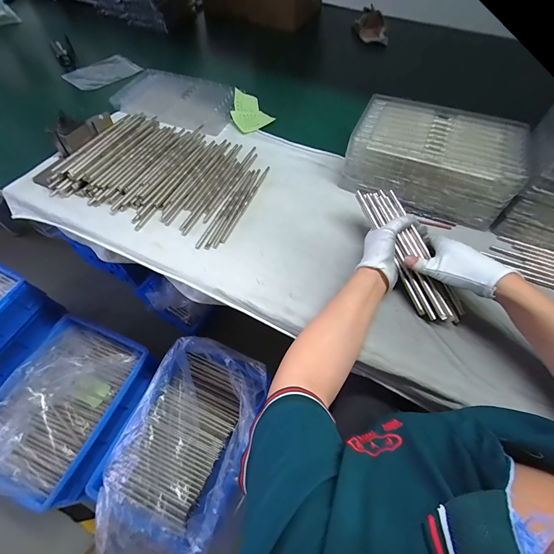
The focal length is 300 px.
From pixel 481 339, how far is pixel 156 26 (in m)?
1.21

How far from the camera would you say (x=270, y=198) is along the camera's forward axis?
1.898 ft

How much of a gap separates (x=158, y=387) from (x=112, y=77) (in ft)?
2.73

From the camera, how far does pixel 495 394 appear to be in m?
0.38

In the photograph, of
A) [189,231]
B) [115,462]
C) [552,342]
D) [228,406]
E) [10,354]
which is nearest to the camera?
[552,342]

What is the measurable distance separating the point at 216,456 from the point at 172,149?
739 mm

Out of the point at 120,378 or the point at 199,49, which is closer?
the point at 120,378

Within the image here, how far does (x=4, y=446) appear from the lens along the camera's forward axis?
707 millimetres

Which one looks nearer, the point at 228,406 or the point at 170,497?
the point at 170,497

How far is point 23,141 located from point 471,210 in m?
1.60

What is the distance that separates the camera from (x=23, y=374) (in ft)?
2.58

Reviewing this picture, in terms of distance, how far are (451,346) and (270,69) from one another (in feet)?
3.70

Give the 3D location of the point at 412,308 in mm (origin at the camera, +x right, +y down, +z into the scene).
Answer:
(201, 47, 447)

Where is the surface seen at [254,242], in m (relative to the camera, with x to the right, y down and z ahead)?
(-0.038, -0.059, 0.523)

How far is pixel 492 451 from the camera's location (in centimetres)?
21.9

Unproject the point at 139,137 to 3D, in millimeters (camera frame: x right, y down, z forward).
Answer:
(-286, -288, 623)

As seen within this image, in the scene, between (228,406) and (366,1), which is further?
(366,1)

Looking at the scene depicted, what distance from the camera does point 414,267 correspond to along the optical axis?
0.43 meters

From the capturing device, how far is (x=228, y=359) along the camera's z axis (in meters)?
0.82

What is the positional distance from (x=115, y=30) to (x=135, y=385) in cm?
125.2

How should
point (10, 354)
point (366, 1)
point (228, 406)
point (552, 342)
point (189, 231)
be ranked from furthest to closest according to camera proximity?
point (366, 1) > point (10, 354) > point (228, 406) > point (189, 231) > point (552, 342)

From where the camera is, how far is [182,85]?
76.2cm

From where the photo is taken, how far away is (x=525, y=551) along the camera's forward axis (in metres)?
0.14
